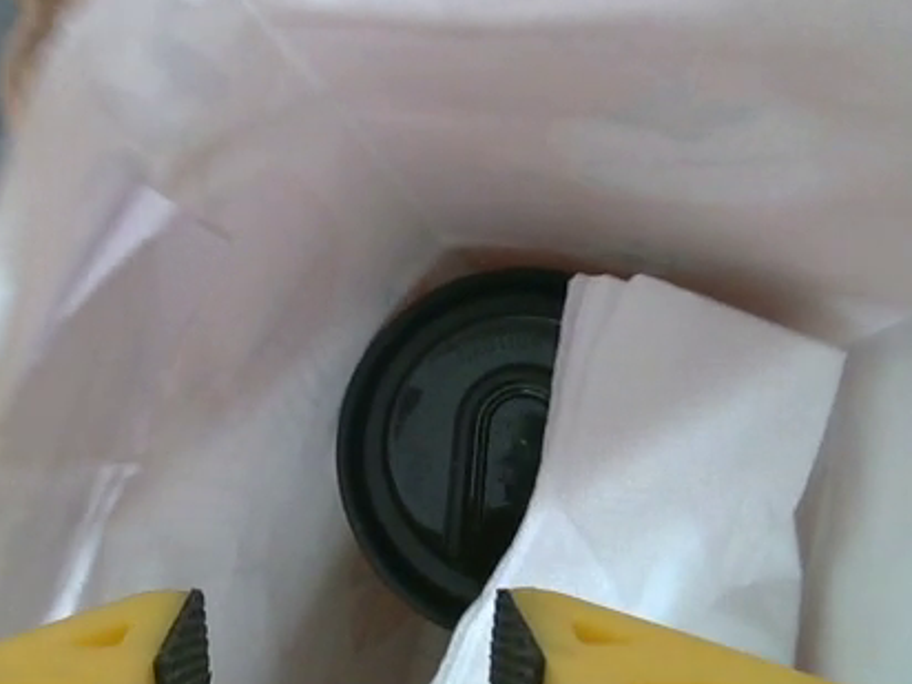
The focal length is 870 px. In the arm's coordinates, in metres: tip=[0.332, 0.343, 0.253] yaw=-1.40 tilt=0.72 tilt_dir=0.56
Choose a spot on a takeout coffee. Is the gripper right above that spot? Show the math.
Takeout coffee: pixel (459, 430)
Going straight down, the gripper lands at: (496, 554)
Error right in the image ≈ -0.007 m
Error up in the image ≈ 0.028 m
Image right, in the arm's axes = (cos(yaw), sin(yaw)) = (cos(-1.40), sin(-1.40)) = (0.170, -0.985)
Image up, in the arm's axes = (-sin(yaw), cos(yaw)) = (0.985, 0.170)
Move = error right × image right + error up × image up = -0.007 × (0.170, -0.985) + 0.028 × (0.985, 0.170) = (0.026, 0.012) m
Goal = tip + move = (0.332, 0.343) + (0.026, 0.012) = (0.358, 0.355) m
Length of the move = √(0.026² + 0.012²) = 0.029 m
Lined up (within 0.02 m)? 0.029 ≥ 0.02, so no
